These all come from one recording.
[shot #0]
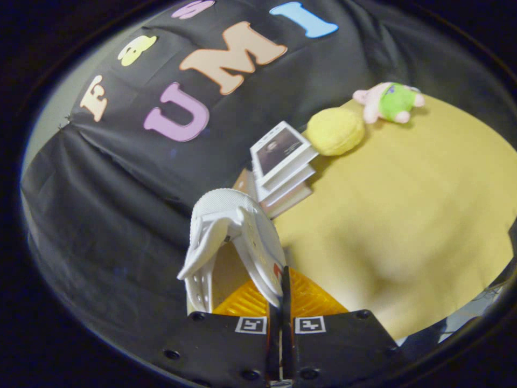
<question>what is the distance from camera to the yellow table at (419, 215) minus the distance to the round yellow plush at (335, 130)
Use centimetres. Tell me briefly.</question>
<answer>Approximately -17.8 cm.</answer>
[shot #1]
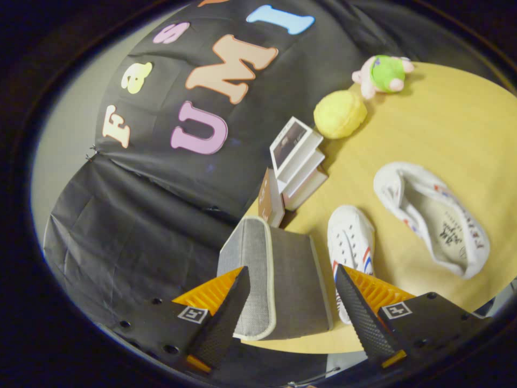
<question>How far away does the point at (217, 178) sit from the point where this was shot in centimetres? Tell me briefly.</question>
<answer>Roughly 108.5 cm from the viewpoint.</answer>
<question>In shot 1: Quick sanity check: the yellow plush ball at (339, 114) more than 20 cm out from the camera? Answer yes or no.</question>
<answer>Yes.</answer>
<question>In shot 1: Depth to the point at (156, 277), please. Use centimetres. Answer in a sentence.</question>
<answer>The depth is 68.4 cm.</answer>
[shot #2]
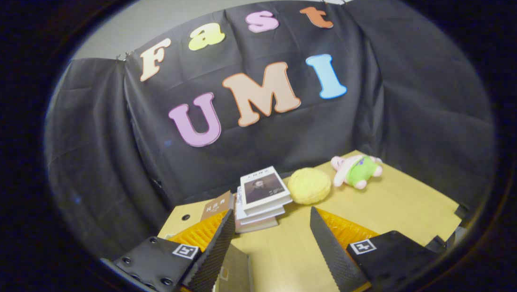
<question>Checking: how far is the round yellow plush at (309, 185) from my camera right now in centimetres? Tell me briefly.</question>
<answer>Around 52.3 cm.</answer>
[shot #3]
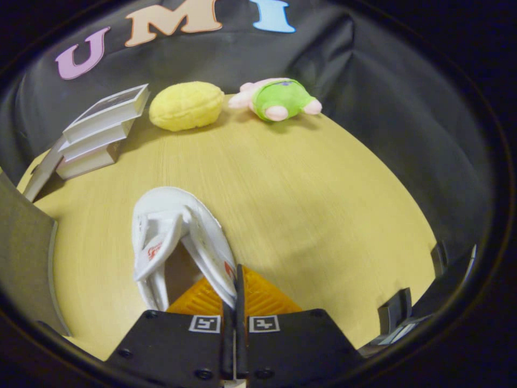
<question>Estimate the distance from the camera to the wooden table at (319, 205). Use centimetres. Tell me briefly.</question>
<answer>Maybe 23.9 cm.</answer>
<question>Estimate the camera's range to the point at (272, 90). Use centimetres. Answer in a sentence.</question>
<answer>I'd estimate 31.4 cm.</answer>
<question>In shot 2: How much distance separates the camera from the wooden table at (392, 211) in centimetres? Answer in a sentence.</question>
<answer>I'd estimate 31.6 cm.</answer>
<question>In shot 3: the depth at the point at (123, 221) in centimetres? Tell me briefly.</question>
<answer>Roughly 18.2 cm from the viewpoint.</answer>
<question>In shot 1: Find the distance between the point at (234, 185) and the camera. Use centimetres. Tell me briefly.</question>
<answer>Close to 110.8 cm.</answer>
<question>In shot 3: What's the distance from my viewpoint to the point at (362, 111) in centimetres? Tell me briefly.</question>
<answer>68.4 cm.</answer>
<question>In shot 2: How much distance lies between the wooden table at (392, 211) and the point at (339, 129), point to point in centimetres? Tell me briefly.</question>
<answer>Estimated: 65.2 cm.</answer>
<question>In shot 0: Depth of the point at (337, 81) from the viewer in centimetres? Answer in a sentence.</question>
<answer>The point at (337, 81) sits about 57.9 cm away.</answer>
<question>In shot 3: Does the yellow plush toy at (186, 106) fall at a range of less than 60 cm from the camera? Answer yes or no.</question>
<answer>Yes.</answer>
